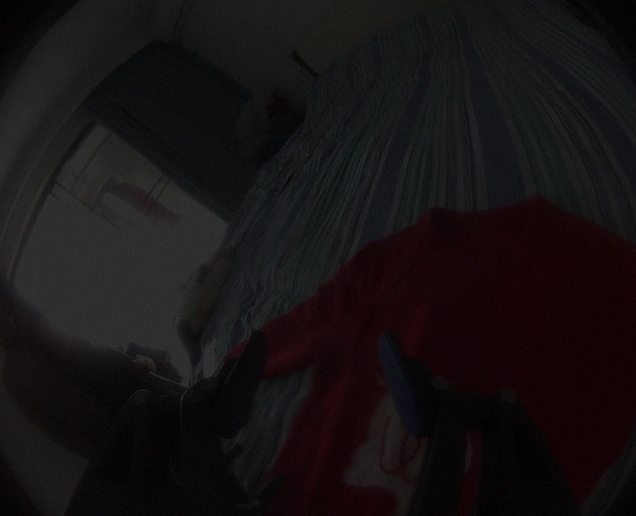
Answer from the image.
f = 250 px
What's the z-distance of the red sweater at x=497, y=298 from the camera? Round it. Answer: 0.17 m
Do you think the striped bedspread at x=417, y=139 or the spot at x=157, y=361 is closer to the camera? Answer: the striped bedspread at x=417, y=139
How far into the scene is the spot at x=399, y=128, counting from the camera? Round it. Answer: 0.47 m
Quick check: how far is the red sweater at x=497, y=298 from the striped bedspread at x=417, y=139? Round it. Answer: 0.35 m
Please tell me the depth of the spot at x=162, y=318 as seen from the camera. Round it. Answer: 2.13 m
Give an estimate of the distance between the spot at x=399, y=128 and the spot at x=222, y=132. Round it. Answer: 1.92 m
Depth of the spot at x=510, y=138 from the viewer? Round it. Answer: 0.21 m
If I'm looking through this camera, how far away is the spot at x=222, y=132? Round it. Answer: 1.79 m
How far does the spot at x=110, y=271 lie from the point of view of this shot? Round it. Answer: 1.72 m
